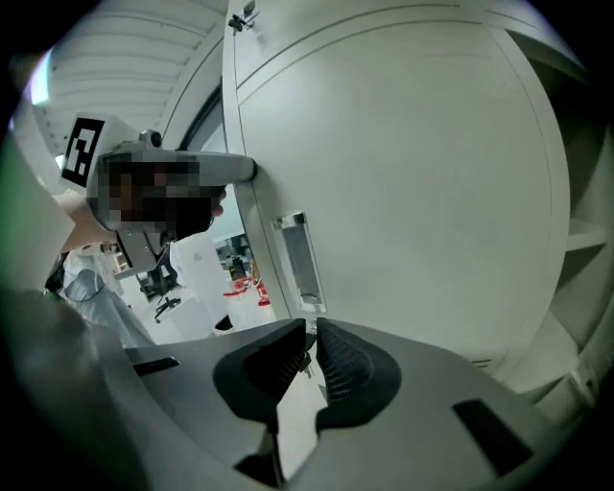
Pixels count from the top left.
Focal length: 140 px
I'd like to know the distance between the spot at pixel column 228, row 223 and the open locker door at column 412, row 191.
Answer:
1729 mm
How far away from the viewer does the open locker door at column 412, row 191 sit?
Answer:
81 mm
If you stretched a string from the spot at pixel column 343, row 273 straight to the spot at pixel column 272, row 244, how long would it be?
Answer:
83 mm
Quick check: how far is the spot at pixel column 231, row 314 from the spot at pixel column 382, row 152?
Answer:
952 mm
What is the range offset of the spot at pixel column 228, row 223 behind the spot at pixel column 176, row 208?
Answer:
1393 mm
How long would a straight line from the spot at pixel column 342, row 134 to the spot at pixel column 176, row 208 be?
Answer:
152 mm
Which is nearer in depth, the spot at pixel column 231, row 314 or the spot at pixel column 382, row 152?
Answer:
the spot at pixel column 382, row 152
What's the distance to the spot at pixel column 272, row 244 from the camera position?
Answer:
159 mm
